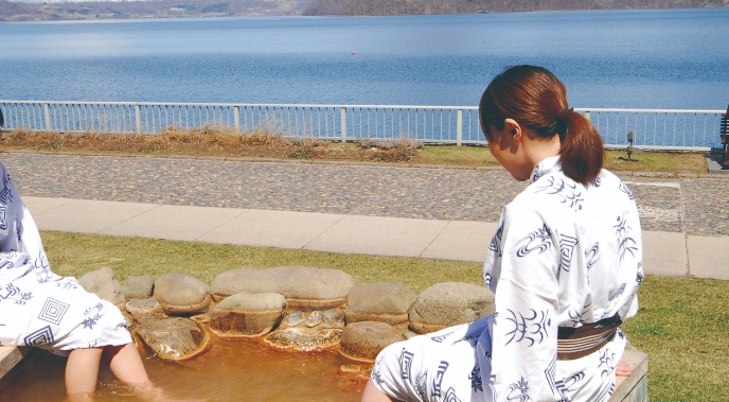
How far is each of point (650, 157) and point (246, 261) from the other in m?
9.69

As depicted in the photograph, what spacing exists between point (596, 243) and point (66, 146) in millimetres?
15986

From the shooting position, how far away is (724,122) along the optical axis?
15.0m

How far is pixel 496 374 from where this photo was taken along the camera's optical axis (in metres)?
2.87

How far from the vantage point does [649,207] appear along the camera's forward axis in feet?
35.1

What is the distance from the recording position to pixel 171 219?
10.0m

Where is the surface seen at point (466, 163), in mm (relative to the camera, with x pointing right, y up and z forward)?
(1783, 648, 14366)

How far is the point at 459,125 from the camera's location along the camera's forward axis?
54.8 feet

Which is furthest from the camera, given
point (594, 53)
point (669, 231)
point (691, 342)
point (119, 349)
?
point (594, 53)

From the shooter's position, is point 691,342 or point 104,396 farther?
point 691,342

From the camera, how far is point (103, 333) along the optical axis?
433cm

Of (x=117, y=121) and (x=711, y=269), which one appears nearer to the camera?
(x=711, y=269)

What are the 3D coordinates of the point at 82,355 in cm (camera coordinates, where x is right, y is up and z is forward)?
(-150, -82, 436)

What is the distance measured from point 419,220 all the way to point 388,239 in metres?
1.01

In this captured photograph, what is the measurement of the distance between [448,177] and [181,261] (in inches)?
239

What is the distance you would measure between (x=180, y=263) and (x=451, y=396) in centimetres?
519

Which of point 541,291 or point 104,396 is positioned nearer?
point 541,291

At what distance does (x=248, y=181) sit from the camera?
42.3 ft

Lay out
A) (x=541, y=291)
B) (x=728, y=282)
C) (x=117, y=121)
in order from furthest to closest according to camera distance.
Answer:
(x=117, y=121) → (x=728, y=282) → (x=541, y=291)

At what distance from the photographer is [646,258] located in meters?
7.96

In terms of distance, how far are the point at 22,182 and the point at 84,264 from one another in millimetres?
5932

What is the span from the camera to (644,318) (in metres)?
6.21

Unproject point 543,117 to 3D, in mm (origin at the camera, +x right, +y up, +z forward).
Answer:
(636, 299, 2937)
